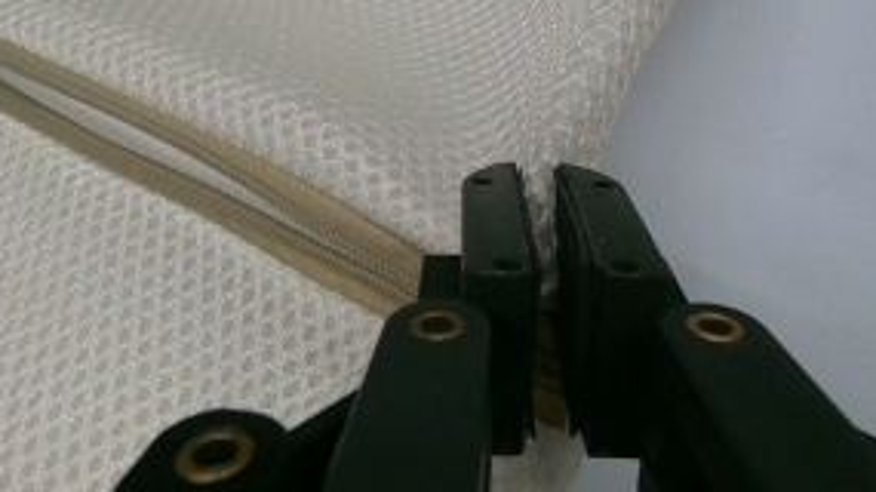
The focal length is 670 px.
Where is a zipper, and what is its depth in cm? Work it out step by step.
Position in the image: (189, 164)
Opposite edges: (103, 161), (136, 102)
Apparent size = sqrt((136 - 103)**2 + (161 - 102)**2) = 68 px
Actual size ~ 1.6 cm
Depth = focal length * actual size / apparent size = 670 * 1.6 / 68 = 15.8 cm
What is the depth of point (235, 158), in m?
0.141
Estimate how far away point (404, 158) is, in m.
0.136
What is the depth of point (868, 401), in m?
0.140
